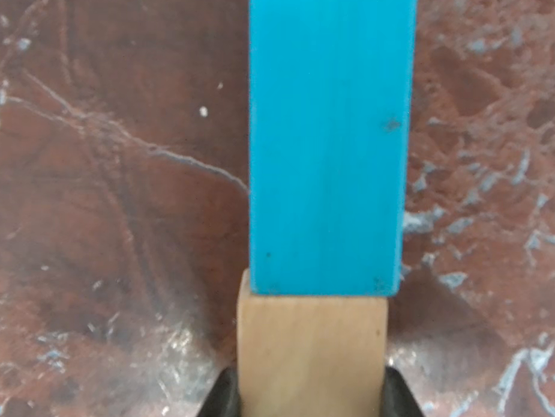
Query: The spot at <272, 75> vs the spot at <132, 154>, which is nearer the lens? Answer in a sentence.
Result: The spot at <272, 75> is nearer the lens.
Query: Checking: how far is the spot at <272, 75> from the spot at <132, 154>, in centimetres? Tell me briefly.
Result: Roughly 3.9 cm.
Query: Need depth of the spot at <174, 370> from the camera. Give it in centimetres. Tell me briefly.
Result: 10.7 cm or so.
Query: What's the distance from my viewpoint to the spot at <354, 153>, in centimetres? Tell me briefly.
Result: Approximately 7.3 cm.
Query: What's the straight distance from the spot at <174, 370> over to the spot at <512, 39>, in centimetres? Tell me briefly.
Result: 10.5 cm
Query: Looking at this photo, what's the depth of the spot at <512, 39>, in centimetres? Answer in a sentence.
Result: I'd estimate 7.9 cm.
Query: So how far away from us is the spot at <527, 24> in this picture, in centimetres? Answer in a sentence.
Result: It's 7.8 cm away.
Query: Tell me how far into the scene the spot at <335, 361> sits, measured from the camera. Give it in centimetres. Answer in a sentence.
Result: The depth is 8.6 cm.
